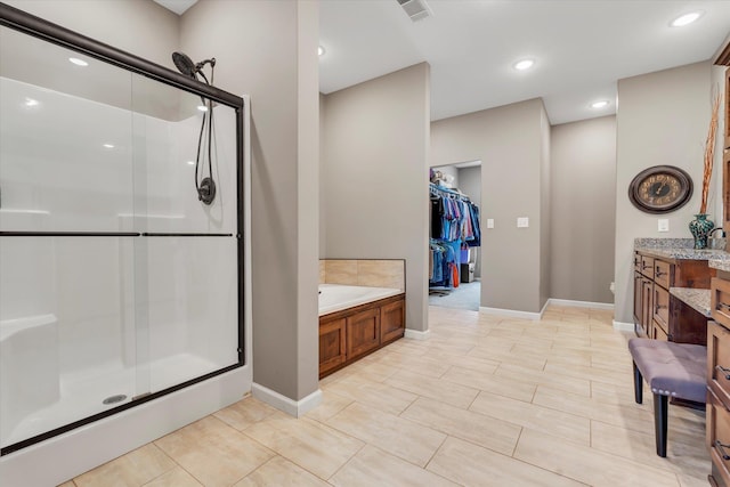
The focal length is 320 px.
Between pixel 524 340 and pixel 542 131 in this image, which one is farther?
pixel 542 131

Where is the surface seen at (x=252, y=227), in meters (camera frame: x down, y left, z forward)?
(-0.10, 0.72, 2.07)

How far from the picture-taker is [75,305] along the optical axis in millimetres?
2047

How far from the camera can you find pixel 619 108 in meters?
3.54

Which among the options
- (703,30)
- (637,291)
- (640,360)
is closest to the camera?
(640,360)

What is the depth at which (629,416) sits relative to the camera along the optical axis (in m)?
1.81

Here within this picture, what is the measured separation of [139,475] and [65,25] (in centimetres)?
270

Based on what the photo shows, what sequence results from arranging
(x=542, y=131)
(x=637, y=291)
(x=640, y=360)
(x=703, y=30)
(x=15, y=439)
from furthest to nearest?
(x=542, y=131), (x=637, y=291), (x=703, y=30), (x=640, y=360), (x=15, y=439)

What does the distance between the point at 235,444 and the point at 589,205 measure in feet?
17.2

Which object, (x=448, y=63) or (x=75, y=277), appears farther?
(x=448, y=63)

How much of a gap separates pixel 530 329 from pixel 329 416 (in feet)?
9.00

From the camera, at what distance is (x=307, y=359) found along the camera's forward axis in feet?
6.23

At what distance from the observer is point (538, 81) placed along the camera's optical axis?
11.9 ft

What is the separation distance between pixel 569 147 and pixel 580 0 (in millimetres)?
2925

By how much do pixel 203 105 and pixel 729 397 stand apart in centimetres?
283

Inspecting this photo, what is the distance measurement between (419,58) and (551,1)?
1139 mm

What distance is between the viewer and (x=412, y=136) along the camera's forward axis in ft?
10.5

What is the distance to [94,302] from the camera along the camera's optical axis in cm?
208

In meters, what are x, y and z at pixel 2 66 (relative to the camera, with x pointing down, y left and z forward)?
(-0.93, 1.90, 1.69)

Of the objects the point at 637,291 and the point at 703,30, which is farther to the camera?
the point at 637,291

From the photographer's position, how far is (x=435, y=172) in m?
5.54

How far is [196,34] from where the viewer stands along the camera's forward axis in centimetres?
248

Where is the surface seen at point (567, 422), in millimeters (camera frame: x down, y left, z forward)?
(977, -1104, 1759)
